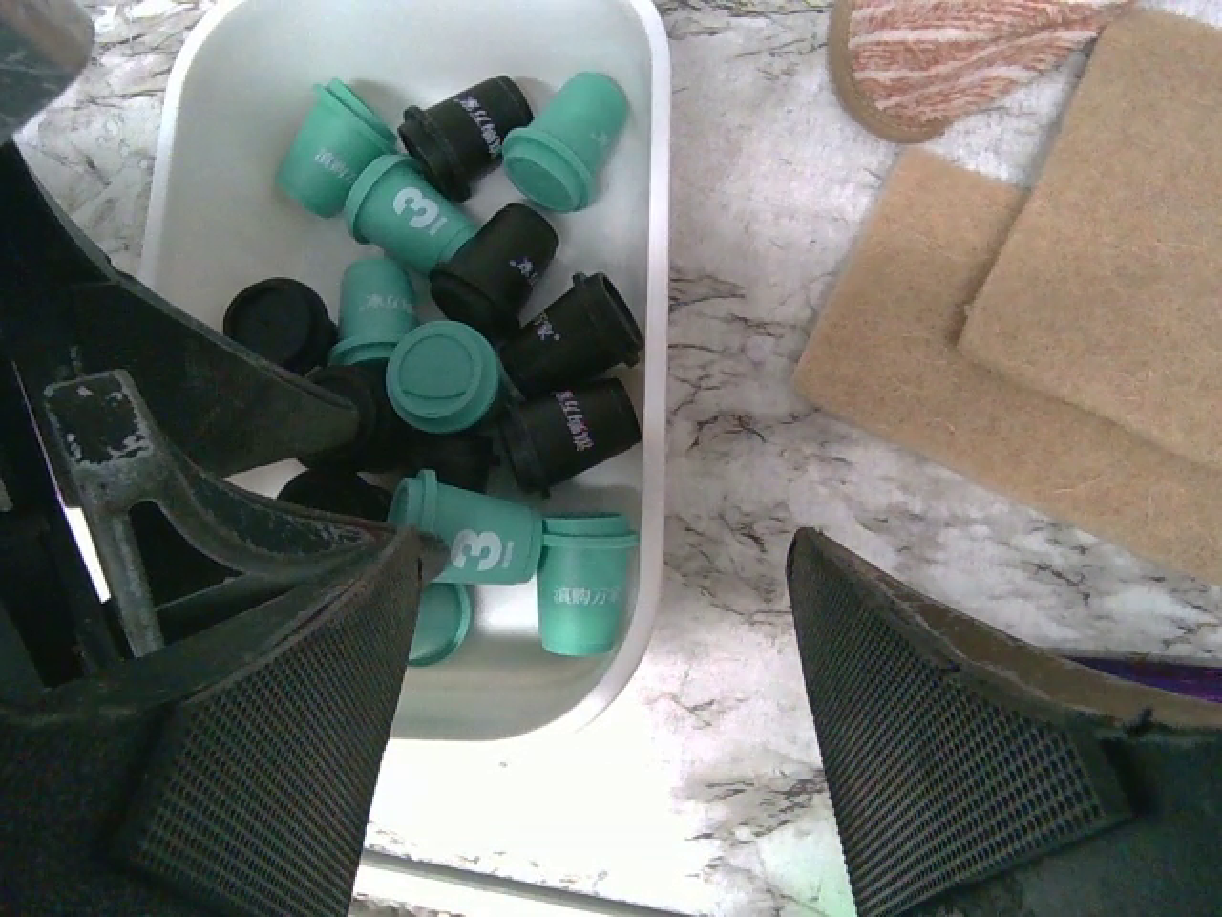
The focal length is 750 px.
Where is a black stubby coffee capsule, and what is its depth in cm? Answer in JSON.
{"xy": [455, 138], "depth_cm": 26.2}
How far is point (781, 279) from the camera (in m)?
0.272
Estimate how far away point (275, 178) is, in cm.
28.0
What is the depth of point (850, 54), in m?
0.271
